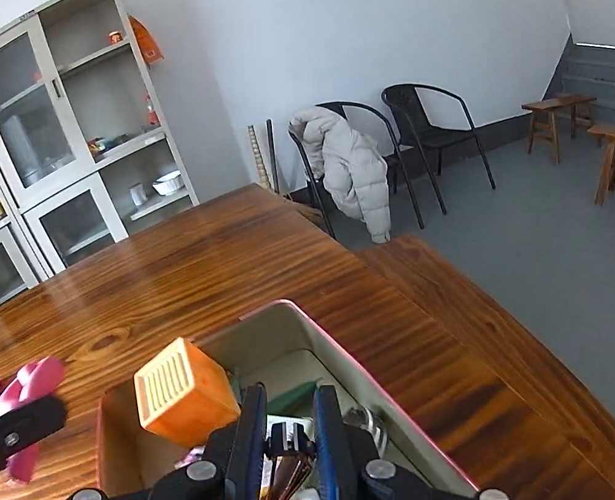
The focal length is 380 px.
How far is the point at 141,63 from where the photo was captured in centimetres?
136.0

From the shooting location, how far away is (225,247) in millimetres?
575

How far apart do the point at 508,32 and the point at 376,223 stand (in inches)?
93.53

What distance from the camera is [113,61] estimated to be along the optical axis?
1.538 metres

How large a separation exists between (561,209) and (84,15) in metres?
2.794

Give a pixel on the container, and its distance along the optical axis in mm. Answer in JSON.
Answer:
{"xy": [344, 366], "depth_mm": 238}

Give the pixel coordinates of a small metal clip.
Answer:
[287,449]

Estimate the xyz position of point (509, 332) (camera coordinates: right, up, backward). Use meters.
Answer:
(0.401, -0.148, -0.658)

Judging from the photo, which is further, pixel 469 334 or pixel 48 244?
pixel 48 244

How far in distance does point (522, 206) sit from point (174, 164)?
1.979 meters

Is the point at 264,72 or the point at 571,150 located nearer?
the point at 264,72

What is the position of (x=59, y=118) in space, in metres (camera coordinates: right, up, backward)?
(-1.059, 0.618, -1.331)

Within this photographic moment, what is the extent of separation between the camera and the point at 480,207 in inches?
84.58

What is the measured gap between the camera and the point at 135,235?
0.791 meters

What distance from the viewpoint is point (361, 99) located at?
2238 millimetres

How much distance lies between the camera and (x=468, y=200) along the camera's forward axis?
225.4 centimetres

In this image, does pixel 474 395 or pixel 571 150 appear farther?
pixel 571 150

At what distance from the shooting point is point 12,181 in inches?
50.34

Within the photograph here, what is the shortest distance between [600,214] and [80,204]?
2806mm

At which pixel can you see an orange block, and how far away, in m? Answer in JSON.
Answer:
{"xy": [183, 398], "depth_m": 0.213}
